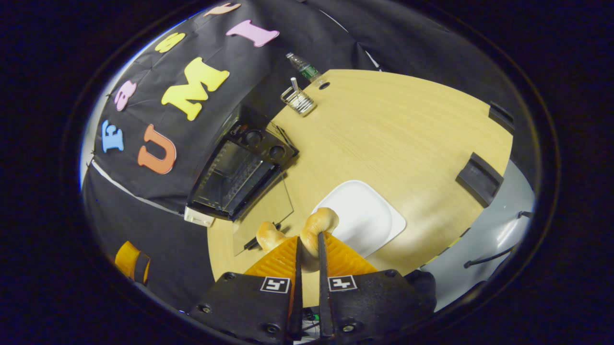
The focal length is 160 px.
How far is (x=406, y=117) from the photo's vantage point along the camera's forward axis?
238 mm

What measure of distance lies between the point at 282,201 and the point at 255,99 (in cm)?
64.8

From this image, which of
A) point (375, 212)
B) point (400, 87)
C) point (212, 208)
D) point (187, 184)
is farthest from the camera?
point (187, 184)

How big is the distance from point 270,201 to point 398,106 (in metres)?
0.41

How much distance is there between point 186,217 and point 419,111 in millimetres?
958

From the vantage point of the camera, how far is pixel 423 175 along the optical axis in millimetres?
184

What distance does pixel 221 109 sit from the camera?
2.137 ft

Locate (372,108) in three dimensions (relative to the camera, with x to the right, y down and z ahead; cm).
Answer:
(15.4, -17.9, 30.7)

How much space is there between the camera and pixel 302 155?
0.39 meters

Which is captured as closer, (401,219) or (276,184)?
(401,219)

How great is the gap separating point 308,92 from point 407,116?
48.1 centimetres

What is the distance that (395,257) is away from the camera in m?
0.16

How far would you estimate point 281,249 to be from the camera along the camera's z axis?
109mm

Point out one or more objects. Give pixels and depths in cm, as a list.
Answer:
- bare white plate [369,215]: 21.2 cm
- croissant-shaped pastry [307,231]: 13.2 cm

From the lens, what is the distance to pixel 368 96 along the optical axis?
1.099ft

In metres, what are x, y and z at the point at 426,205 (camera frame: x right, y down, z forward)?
(0.165, 0.047, 0.163)

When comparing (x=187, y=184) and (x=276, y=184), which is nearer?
(x=276, y=184)

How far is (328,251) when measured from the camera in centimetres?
10.4
